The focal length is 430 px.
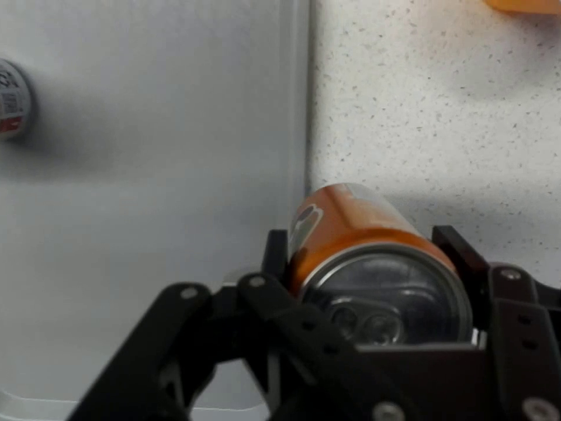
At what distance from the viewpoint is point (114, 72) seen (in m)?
0.295

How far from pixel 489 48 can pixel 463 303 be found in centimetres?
21.3

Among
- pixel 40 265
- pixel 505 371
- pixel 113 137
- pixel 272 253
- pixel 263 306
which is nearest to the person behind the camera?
pixel 505 371

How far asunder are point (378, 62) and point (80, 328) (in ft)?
1.049

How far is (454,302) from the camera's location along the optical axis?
134mm

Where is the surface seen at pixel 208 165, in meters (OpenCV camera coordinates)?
(-0.053, -0.033, 0.313)

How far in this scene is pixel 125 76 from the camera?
0.295m

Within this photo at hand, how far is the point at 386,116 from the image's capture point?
298mm

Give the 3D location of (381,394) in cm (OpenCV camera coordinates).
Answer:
(1.7, 3.2, 7.4)

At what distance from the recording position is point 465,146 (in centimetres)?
30.2

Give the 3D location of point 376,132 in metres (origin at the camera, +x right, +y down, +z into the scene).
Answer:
(0.068, -0.055, 0.302)

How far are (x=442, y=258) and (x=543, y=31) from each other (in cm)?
22.5

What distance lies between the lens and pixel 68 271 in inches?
13.75

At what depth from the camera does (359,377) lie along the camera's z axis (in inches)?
3.09

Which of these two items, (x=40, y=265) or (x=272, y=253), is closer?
(x=272, y=253)

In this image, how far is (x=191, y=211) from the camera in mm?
326

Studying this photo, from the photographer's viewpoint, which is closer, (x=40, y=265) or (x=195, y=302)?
(x=195, y=302)

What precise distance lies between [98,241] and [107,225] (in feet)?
0.053

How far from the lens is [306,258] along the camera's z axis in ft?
0.442

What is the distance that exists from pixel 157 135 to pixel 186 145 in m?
0.022

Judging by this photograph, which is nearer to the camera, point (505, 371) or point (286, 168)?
point (505, 371)

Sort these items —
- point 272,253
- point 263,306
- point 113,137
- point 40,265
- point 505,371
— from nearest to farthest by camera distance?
point 505,371 → point 263,306 → point 272,253 → point 113,137 → point 40,265

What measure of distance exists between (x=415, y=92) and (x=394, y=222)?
17.6 cm
